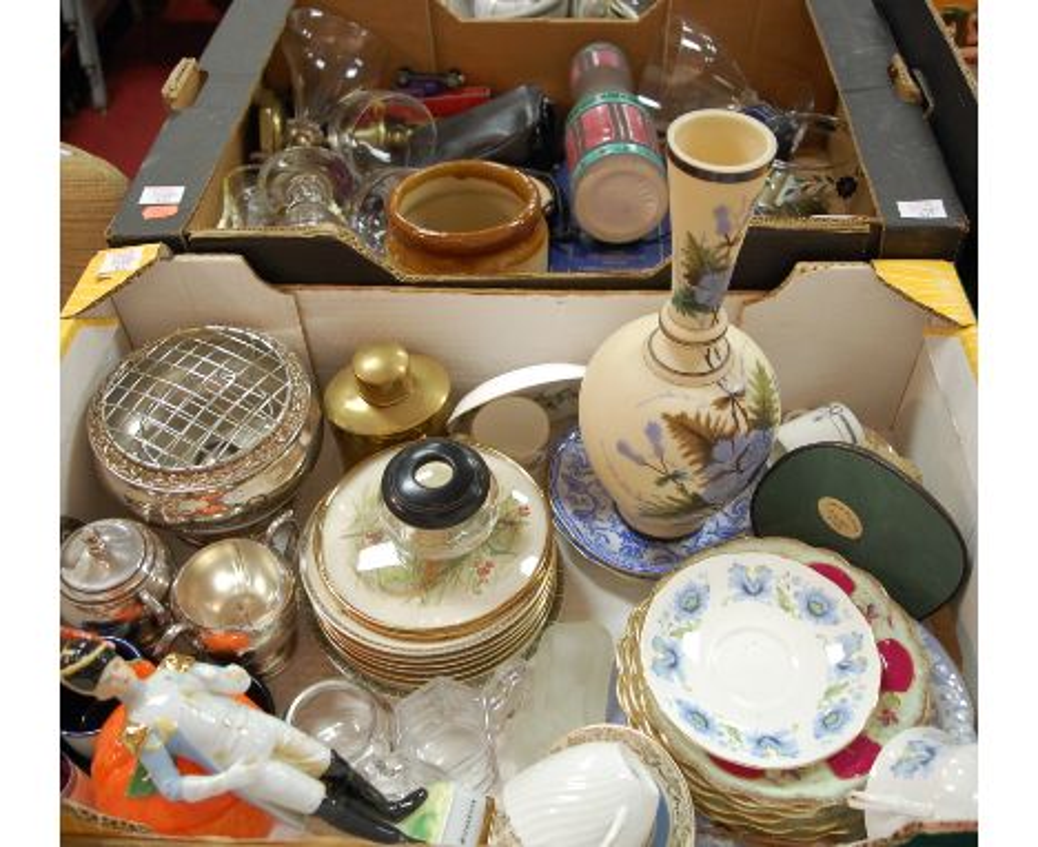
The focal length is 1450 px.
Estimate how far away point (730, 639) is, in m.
0.954
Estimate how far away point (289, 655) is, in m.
1.019
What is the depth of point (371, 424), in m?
1.066
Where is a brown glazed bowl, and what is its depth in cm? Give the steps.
Pixel: (466, 220)
Edge pixels: (389, 220), (546, 225)
Size in the image = √((546 - 389)² + (225 - 220)²) = 157 px
Real size ≈ 12.1 cm
Depth = focal length · real size / size in the image = 1450 · 12.1 / 157 = 111.8 cm
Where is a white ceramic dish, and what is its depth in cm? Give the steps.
Pixel: (759, 659)
Edge pixels: (650, 606), (870, 712)
Size in the image = √((870 - 650)² + (712 - 606)²) = 244 px
Real size ≈ 15.9 cm
Depth = focal length · real size / size in the image = 1450 · 15.9 / 244 = 94.5 cm
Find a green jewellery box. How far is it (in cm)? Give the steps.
Pixel: (866, 519)
Edge pixels: (770, 468), (965, 575)
Size in the image = √((965 - 770)² + (575 - 468)²) = 222 px
Real size ≈ 15.2 cm
Depth = focal length · real size / size in the image = 1450 · 15.2 / 222 = 99.3 cm
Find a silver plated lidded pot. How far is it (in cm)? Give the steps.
Pixel: (207, 431)
Edge pixels: (94, 455), (320, 409)
Size in the image = √((320 - 94)² + (455 - 409)²) = 231 px
Real size ≈ 16.4 cm
Depth = focal length · real size / size in the image = 1450 · 16.4 / 231 = 102.9 cm
